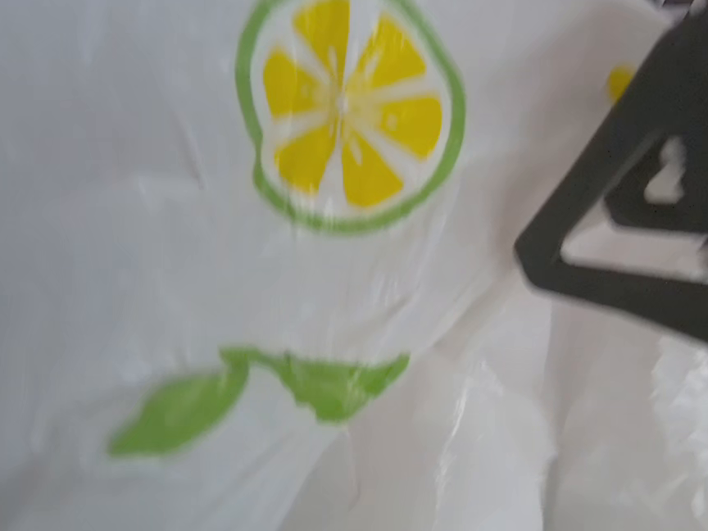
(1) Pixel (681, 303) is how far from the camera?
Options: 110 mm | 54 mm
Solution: 110 mm
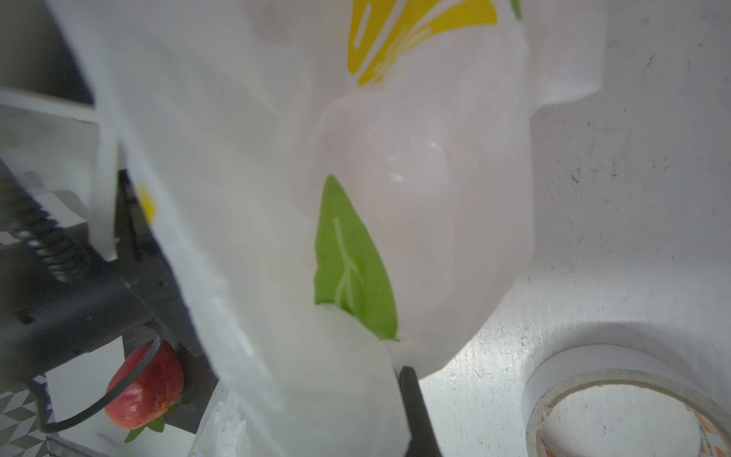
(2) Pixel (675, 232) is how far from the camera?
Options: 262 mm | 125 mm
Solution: 125 mm
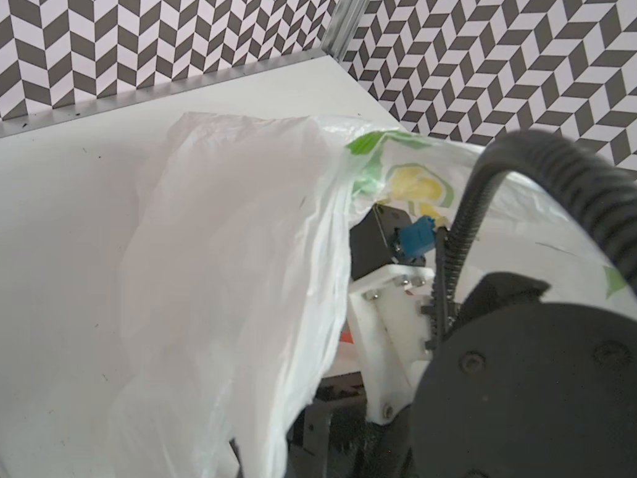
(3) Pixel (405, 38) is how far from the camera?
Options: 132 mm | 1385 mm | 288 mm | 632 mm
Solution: 632 mm
